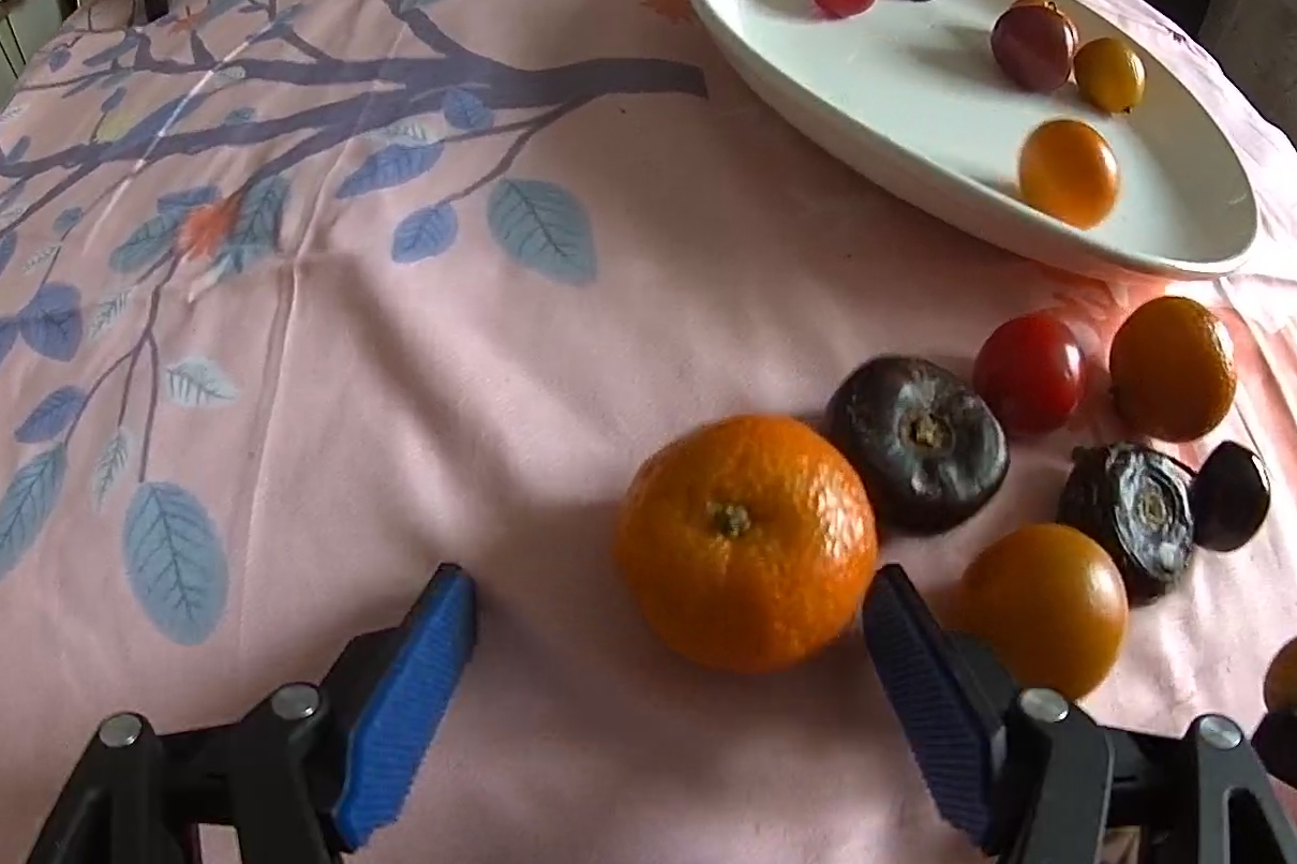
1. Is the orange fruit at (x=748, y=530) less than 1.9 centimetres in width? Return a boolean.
false
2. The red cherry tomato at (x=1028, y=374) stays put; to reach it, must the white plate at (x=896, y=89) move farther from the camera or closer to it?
closer
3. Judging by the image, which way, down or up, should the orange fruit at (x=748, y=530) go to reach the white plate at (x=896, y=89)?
up
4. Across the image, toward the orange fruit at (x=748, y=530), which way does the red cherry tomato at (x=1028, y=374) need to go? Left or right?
left
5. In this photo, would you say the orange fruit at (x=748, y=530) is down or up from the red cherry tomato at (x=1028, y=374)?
down
